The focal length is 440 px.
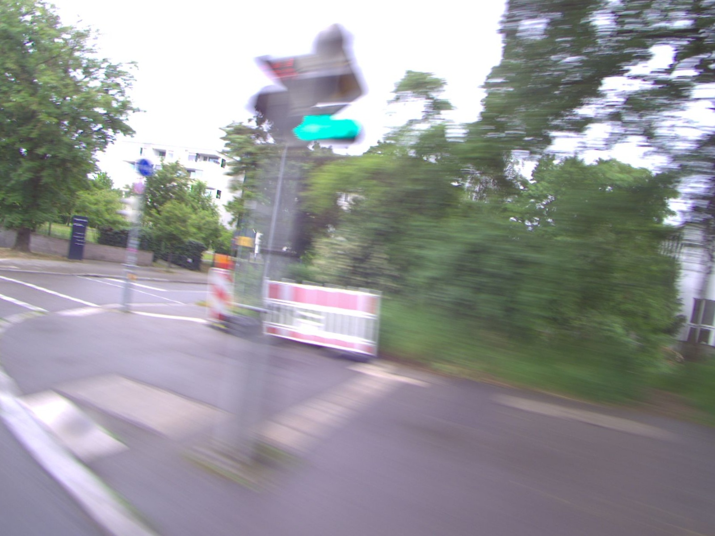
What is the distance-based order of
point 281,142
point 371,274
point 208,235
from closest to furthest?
1. point 281,142
2. point 371,274
3. point 208,235

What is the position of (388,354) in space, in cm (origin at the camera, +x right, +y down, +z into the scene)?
(51, 137, 724)

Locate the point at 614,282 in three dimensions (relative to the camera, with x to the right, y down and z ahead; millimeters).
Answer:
(4206, 230, 7421)

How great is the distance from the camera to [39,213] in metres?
20.8

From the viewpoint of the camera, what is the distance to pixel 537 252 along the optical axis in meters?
6.68

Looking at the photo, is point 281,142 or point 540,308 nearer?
point 281,142

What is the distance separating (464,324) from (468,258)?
5.20 ft

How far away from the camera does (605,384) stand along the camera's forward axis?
6004mm

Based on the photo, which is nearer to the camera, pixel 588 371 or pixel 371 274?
pixel 588 371

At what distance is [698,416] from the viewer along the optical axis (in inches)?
219

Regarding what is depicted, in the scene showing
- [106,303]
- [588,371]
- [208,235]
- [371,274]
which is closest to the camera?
[588,371]

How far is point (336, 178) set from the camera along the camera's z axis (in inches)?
444

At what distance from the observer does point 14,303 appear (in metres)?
9.85

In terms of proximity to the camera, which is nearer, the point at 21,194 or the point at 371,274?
the point at 371,274

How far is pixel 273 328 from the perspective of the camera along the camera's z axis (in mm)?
3181

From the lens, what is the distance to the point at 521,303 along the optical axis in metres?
6.68

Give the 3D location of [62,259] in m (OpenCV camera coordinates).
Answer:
(-15.63, -0.45, 22.69)

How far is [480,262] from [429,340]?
143 cm

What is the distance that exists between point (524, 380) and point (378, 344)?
7.39ft

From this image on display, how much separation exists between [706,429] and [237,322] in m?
6.78

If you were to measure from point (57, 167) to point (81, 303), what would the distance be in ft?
49.5

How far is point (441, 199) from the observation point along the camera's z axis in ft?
32.2

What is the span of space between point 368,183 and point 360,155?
732cm
